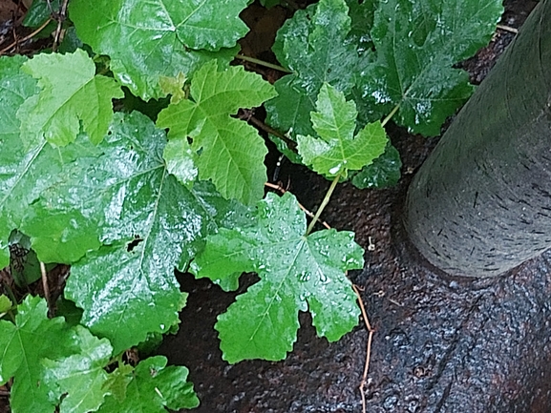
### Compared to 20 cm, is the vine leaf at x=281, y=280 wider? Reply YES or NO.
NO

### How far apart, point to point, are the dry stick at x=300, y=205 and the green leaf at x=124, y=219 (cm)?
10.2 cm

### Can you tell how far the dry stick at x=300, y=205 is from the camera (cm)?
57.3 cm

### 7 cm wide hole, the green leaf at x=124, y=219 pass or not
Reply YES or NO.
NO

